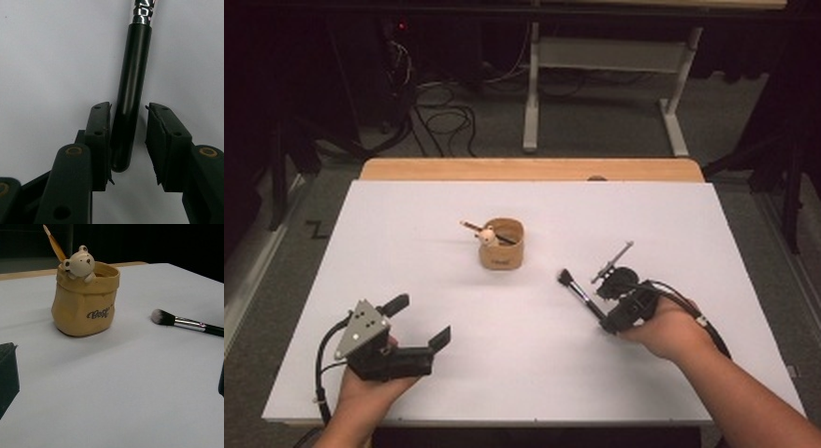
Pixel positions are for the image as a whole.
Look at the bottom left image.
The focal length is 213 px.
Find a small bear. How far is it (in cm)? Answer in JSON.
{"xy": [79, 262], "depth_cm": 21.4}
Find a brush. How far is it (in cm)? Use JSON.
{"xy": [183, 323], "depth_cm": 31.8}
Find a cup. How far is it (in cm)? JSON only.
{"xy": [85, 298], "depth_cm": 24.1}
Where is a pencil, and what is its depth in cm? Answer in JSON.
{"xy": [54, 242], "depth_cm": 20.1}
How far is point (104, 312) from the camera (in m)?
0.265
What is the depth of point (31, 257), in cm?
168.3
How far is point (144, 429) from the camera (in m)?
0.172
